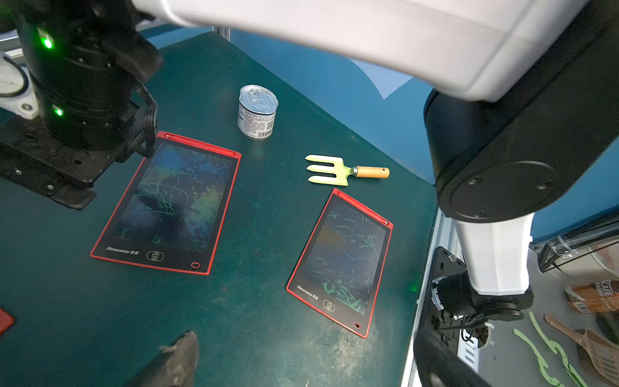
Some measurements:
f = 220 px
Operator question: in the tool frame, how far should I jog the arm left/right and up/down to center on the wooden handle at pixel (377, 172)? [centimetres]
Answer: right: 16.0 cm / down: 5.9 cm
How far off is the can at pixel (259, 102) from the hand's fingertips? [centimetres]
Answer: approximately 39.8 cm
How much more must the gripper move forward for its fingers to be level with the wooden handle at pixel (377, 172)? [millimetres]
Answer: approximately 402 mm
